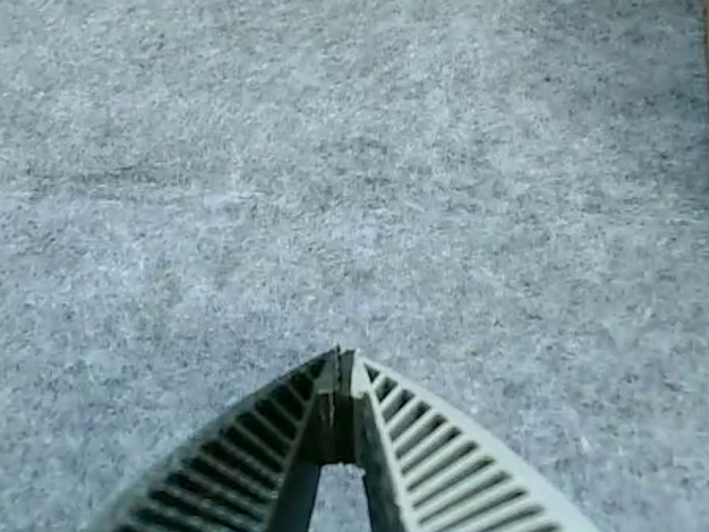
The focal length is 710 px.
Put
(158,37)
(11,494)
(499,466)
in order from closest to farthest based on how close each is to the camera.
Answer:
1. (499,466)
2. (11,494)
3. (158,37)

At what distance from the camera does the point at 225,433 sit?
105 mm

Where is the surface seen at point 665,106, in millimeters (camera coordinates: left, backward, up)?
(-78, -178, 40)

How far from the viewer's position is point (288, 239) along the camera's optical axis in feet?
0.59

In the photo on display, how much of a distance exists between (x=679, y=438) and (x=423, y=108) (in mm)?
102

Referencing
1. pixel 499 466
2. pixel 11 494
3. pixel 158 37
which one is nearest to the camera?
pixel 499 466

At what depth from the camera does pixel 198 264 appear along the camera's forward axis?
7.11 inches

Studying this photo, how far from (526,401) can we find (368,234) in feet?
0.18

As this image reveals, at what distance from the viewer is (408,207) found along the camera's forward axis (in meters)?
0.18

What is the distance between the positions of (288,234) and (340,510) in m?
0.07

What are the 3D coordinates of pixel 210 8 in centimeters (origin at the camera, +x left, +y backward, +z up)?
(4.4, -22.0, 7.9)

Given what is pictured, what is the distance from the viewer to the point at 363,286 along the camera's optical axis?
170mm

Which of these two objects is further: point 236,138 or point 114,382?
point 236,138

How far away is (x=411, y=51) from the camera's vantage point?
0.653 ft

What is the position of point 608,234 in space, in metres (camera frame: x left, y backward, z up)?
(-0.059, -0.165, 0.007)

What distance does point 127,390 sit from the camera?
169mm

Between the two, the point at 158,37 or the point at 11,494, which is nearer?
the point at 11,494

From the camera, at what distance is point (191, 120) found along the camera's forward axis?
20.2 centimetres

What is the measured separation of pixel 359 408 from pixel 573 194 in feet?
0.28

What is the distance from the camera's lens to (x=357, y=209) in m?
0.18

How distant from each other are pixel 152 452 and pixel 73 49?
0.428ft

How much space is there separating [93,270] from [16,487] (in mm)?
54
